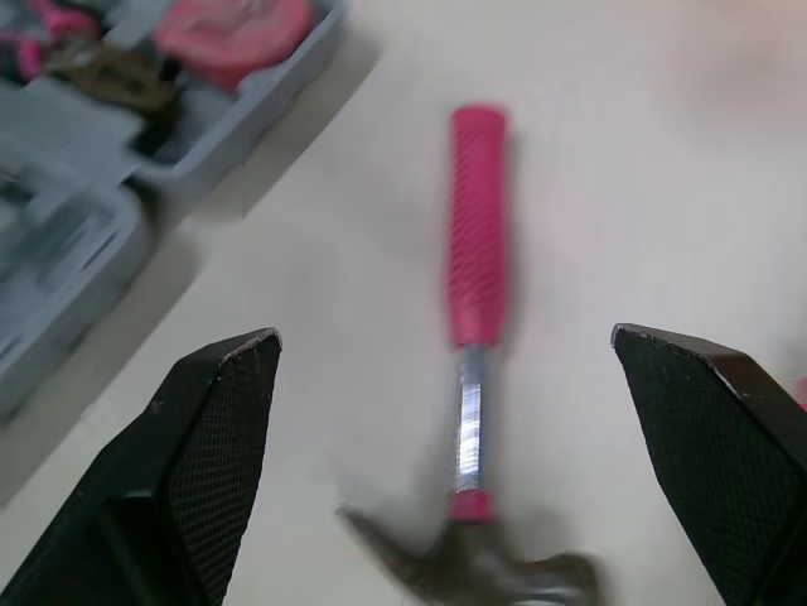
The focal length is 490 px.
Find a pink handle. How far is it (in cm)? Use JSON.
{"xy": [477, 261], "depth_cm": 16.6}
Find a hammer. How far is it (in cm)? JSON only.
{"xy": [469, 568], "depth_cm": 13.4}
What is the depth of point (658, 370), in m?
0.085
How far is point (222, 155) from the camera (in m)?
0.182
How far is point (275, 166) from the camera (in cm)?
19.3
